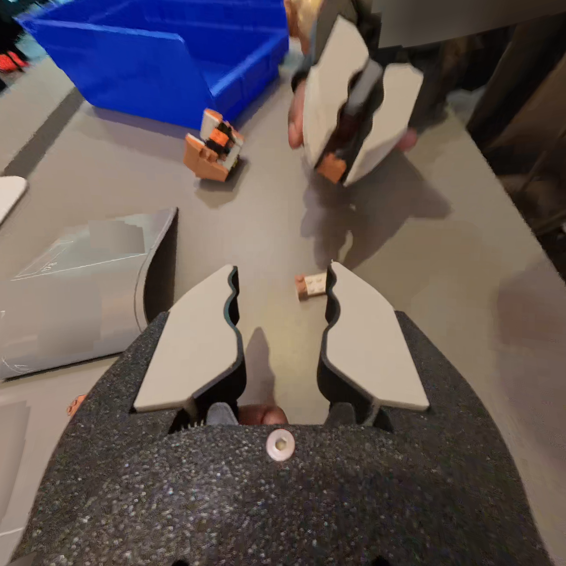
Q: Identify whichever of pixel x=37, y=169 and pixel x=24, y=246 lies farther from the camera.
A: Pixel x=37, y=169
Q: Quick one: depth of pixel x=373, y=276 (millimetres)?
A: 207 mm
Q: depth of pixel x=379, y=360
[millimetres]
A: 72 mm
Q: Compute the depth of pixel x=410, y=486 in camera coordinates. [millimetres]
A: 44 mm
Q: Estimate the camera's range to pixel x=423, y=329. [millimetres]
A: 183 mm
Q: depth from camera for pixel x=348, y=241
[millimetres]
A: 228 mm
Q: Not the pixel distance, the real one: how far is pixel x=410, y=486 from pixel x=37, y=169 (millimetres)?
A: 492 mm
